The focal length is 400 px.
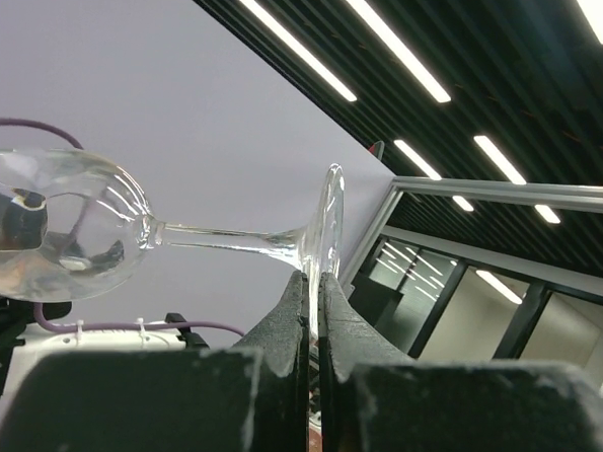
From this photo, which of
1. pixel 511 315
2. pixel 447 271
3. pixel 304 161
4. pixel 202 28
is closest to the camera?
pixel 202 28

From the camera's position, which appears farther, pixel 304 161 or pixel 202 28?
pixel 304 161

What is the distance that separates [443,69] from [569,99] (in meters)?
0.749

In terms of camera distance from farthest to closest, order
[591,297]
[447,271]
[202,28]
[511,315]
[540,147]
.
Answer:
[447,271] > [511,315] > [591,297] > [540,147] > [202,28]

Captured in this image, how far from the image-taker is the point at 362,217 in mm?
1050

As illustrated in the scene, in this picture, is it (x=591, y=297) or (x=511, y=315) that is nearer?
(x=591, y=297)

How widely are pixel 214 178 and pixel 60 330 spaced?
0.486 metres

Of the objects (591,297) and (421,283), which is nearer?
(591,297)

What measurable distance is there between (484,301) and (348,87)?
115.55 inches

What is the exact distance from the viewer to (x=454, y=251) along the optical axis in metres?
4.950

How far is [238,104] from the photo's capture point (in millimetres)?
859

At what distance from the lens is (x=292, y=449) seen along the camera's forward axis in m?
0.065

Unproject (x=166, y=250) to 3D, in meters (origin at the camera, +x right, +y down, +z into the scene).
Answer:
(-0.280, 0.052, 0.833)

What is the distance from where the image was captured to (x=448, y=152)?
331.9 cm

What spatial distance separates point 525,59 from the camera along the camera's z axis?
1.932 m

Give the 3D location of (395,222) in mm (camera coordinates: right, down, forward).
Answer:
(1408, -53, 5879)

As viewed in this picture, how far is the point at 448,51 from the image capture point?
231.3cm

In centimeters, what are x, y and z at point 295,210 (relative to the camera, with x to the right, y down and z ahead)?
(-1.4, -3.8, 95.6)

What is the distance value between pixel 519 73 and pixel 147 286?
2203 mm

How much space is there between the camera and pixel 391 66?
2.729 metres

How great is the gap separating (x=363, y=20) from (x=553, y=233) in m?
2.561

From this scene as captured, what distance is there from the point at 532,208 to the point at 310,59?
229.1cm

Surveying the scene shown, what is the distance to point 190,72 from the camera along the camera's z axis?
0.807 metres
